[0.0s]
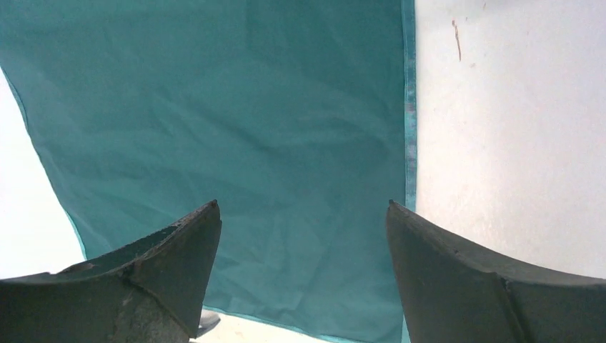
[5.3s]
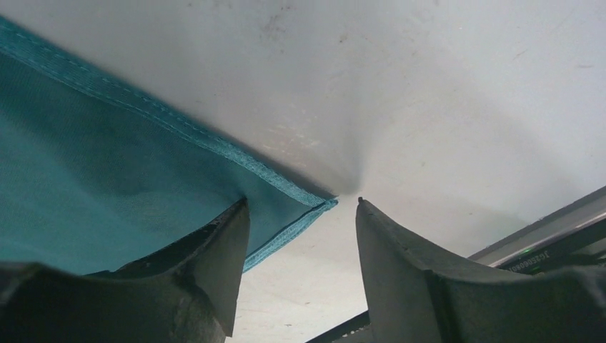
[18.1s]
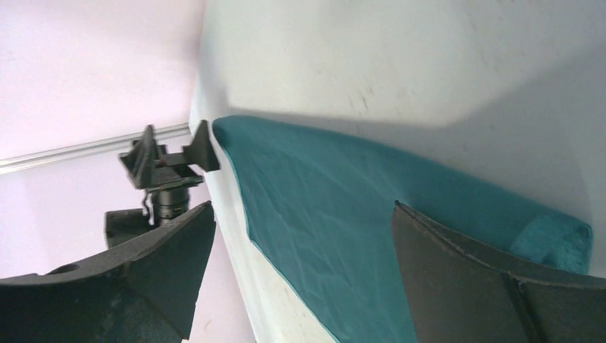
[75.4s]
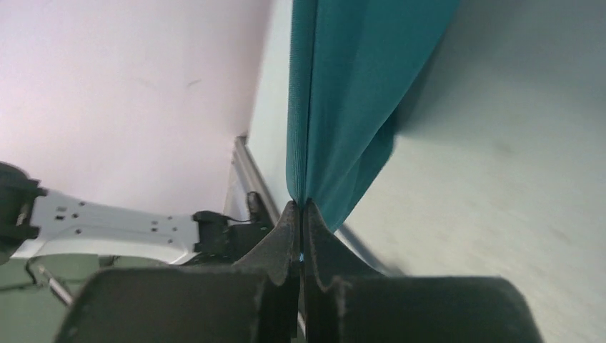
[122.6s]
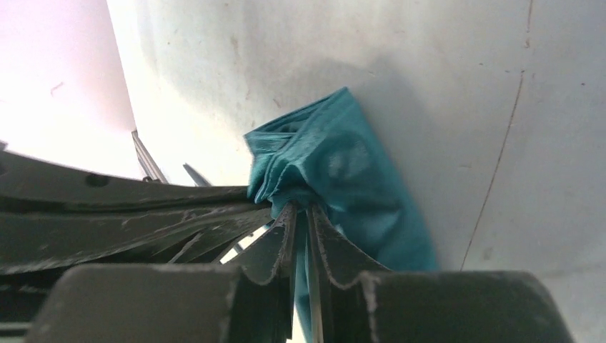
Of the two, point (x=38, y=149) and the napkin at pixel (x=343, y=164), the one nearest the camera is the napkin at pixel (x=343, y=164).
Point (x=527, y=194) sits 8.5 cm from the camera.
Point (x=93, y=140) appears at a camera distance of 69.2 cm.
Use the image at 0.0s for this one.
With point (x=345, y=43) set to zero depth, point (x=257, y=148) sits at 6.1 cm.
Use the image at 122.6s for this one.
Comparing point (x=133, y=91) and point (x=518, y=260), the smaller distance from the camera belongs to point (x=518, y=260).
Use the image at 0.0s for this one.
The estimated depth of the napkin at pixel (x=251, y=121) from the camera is 27.6 cm.
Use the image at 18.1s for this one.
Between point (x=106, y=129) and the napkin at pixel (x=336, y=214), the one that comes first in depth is the napkin at pixel (x=336, y=214).
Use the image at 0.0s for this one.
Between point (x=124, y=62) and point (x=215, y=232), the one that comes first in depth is point (x=215, y=232).
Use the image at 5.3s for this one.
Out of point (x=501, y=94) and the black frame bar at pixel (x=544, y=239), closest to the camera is point (x=501, y=94).
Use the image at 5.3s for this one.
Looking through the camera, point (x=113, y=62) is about 9.3 cm away.
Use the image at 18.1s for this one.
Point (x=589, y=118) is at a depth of 9.7 cm.
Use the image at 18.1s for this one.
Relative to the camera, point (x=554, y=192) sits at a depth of 11.2 cm.
